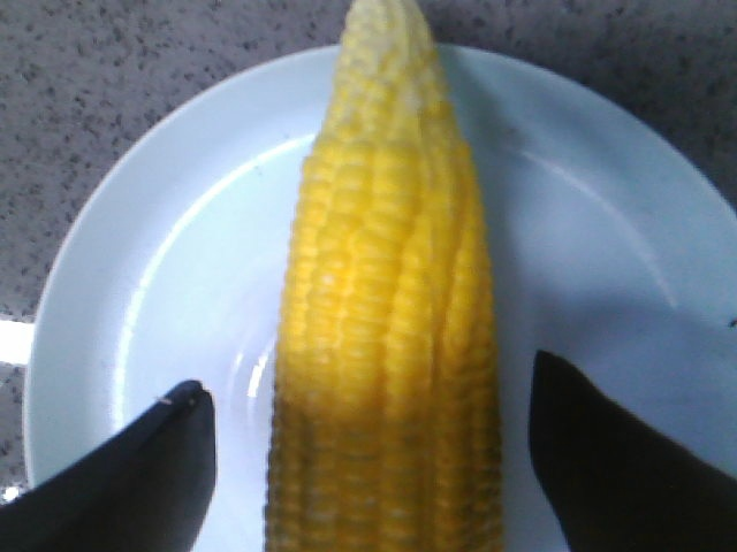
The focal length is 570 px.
the depth at point (404, 90)? Reply in plain English. Point (404, 90) appears at a camera distance of 10.6 cm.
the depth at point (435, 296)? Reply in plain English. Point (435, 296) appears at a camera distance of 9.9 cm.
the depth at point (598, 312)? Reply in plain English. Point (598, 312) appears at a camera distance of 13.2 cm.
the depth at point (358, 468)? Reply in plain English. Point (358, 468) appears at a camera distance of 9.5 cm.
the depth at point (425, 505)? Reply in plain English. Point (425, 505) appears at a camera distance of 9.5 cm.
